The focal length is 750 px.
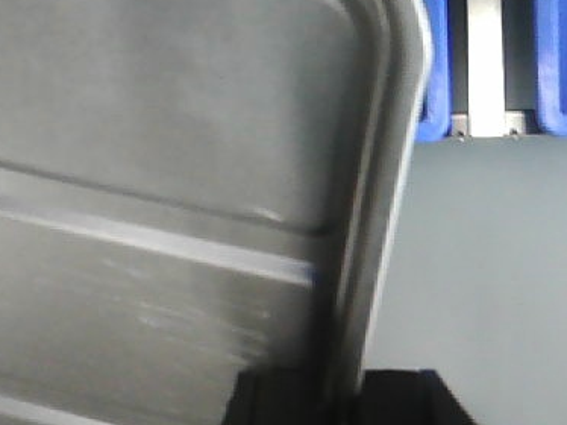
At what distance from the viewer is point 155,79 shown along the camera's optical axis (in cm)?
11.8

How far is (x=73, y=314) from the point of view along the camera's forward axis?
0.14 meters

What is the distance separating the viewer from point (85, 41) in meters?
0.12

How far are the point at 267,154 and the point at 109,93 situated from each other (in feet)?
0.09

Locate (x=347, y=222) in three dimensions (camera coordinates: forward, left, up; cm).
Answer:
(12.2, -1.0, -0.2)

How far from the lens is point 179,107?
11.8 cm

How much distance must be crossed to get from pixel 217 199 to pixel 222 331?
0.03 meters

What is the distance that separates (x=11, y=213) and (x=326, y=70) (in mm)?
61

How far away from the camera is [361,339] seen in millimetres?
116

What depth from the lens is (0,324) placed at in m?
0.14

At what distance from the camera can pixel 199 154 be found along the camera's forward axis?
120 millimetres

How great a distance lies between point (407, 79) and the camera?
10.7cm

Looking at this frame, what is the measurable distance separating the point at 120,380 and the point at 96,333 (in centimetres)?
1.1

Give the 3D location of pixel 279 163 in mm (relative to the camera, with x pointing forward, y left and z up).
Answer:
(120, 1, 8)

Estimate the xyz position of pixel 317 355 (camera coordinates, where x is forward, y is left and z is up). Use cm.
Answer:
(12.6, -0.6, -2.4)

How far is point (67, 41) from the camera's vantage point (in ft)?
0.40

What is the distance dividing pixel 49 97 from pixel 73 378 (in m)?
0.05
